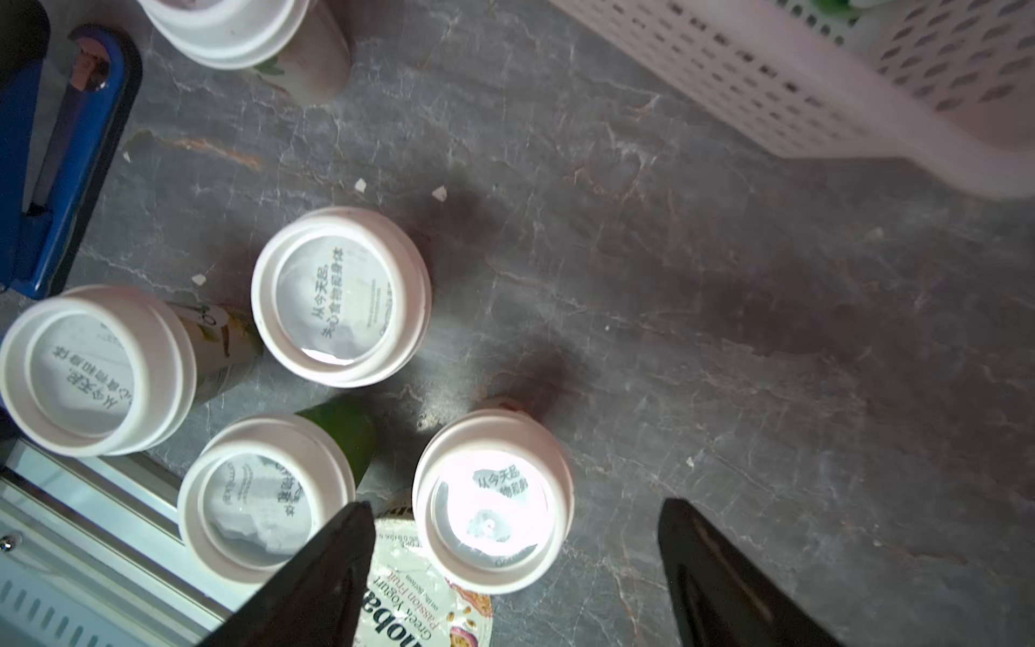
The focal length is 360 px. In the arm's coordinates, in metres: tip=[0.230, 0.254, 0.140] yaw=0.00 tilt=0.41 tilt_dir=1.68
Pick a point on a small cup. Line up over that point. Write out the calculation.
Small cup: at (494, 481)
Spot straight below the gripper: (519, 438)
Error right in the image ≈ -0.011 m
Error up in the image ≈ -0.018 m
Image right, in the arm's axes = (cos(yaw), sin(yaw)) = (cos(0.00), sin(0.00)) = (1.000, 0.000)
Image up, in the arm's axes = (-sin(yaw), cos(yaw)) = (0.000, 1.000)
Move = error right × image right + error up × image up = -0.011 × (1.000, 0.000) + (-0.018) × (0.000, 1.000) = (-0.011, -0.018) m
New position = tip + move = (0.230, 0.254) + (-0.011, -0.018) = (0.219, 0.236) m
Distance to move = √((-0.011)² + (-0.018)²) = 0.021 m
Already lined up (within 0.02 m)? 0.021 ≥ 0.02, so no
